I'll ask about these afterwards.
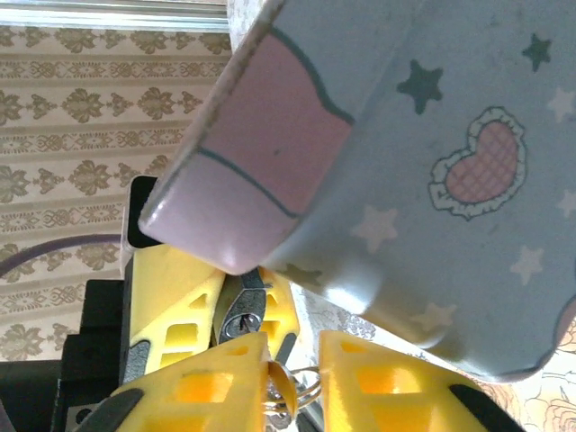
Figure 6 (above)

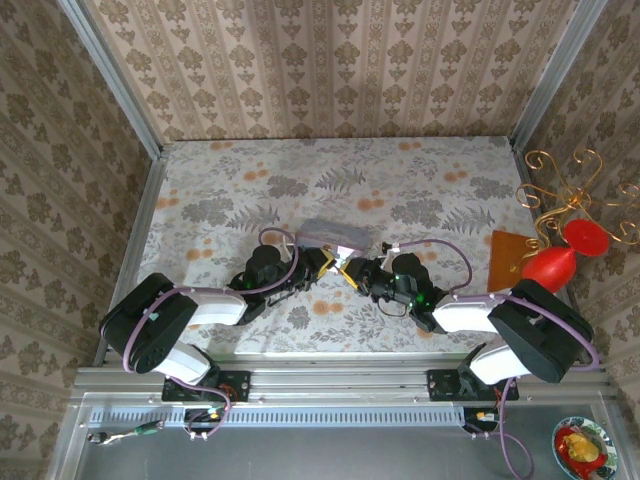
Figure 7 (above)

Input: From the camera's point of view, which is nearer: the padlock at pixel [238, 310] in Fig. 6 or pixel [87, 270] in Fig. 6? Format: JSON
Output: {"answer": "padlock at pixel [238, 310] in Fig. 6"}
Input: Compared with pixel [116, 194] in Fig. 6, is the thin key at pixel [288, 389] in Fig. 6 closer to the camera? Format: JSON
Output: {"answer": true}
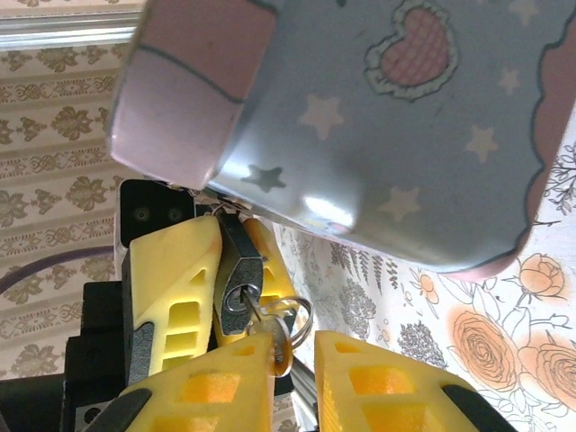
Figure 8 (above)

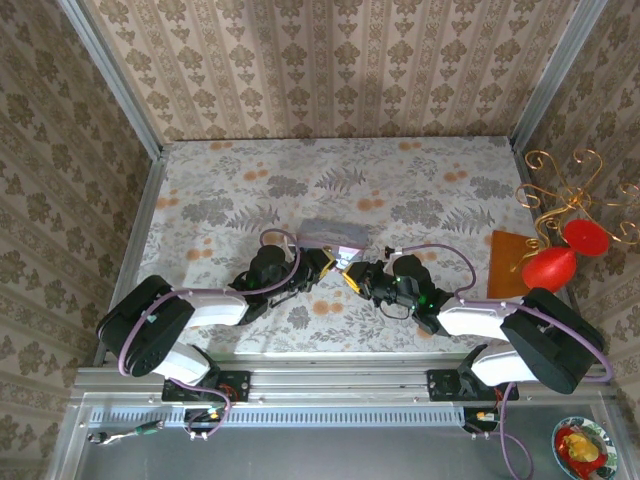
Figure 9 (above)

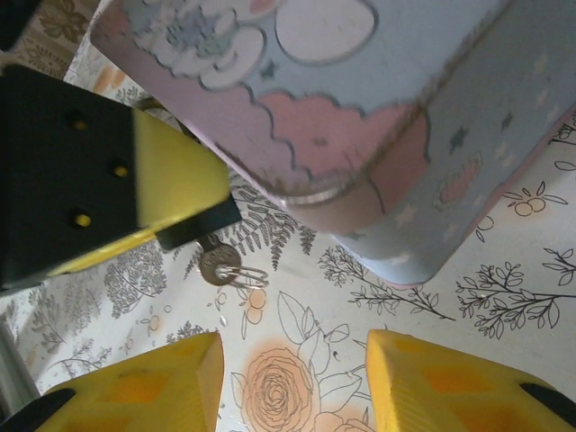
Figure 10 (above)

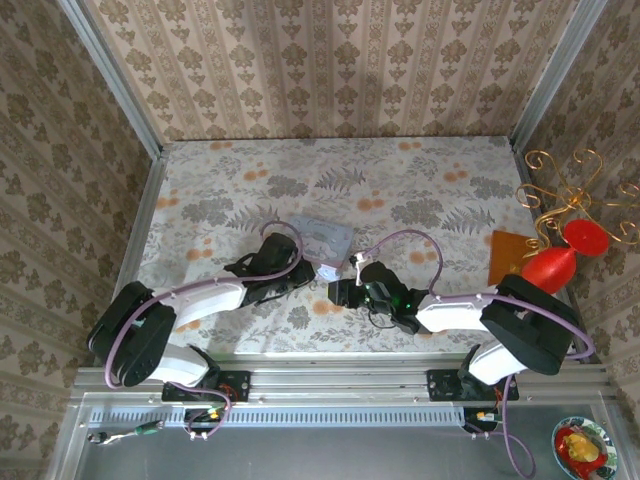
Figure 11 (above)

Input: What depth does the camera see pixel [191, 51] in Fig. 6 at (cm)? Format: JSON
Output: {"answer_cm": 74.2}
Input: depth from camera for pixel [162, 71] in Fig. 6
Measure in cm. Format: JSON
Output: {"answer_cm": 72.1}
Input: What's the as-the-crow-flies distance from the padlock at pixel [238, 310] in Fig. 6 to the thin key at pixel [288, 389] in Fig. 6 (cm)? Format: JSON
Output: {"answer_cm": 2.9}
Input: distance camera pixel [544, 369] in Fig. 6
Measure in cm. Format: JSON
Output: {"answer_cm": 13.7}
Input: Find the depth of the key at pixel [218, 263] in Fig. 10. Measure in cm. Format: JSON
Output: {"answer_cm": 19.6}
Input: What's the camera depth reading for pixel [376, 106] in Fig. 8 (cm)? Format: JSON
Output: {"answer_cm": 6.1}
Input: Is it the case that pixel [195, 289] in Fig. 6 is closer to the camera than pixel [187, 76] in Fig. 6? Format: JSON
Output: {"answer": true}
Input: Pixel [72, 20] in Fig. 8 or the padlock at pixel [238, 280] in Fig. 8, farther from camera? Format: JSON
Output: {"answer": "pixel [72, 20] in Fig. 8"}
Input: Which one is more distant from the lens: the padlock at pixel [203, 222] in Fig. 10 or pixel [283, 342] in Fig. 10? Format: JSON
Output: {"answer": "pixel [283, 342] in Fig. 10"}
